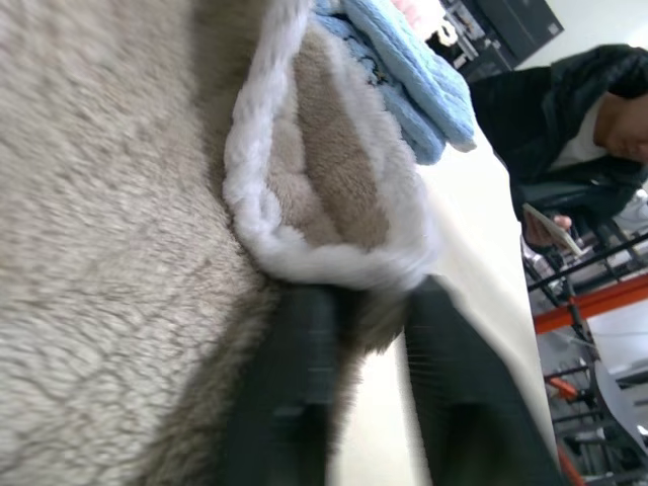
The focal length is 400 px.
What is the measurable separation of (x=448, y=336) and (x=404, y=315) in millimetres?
10

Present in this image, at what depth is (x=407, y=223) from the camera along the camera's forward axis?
0.303ft

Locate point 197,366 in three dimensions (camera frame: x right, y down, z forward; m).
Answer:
(-0.022, 0.021, 0.068)

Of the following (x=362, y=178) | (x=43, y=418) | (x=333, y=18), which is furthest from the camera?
(x=333, y=18)

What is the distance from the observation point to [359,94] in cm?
12.3

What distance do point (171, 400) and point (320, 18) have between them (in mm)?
238

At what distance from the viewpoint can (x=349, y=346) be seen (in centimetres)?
8.3

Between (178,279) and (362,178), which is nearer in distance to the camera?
(178,279)

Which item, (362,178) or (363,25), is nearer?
(362,178)

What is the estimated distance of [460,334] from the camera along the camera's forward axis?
0.234 feet

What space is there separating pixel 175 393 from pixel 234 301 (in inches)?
0.78

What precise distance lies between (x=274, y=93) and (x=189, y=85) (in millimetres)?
22

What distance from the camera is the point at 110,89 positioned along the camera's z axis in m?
0.076

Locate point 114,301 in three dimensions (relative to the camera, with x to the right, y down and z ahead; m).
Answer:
(-0.034, 0.009, 0.064)

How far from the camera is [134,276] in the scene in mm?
68

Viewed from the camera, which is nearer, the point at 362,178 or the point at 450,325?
the point at 450,325

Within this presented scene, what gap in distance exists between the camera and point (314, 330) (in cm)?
6.8

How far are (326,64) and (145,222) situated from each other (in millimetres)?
80

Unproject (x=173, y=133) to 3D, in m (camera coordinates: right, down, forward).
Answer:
(-0.032, -0.024, 0.086)

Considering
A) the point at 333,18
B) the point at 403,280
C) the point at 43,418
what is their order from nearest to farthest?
the point at 43,418
the point at 403,280
the point at 333,18

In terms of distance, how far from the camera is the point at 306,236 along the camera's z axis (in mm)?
99

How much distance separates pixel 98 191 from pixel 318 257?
0.142ft

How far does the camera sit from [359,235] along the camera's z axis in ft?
0.324
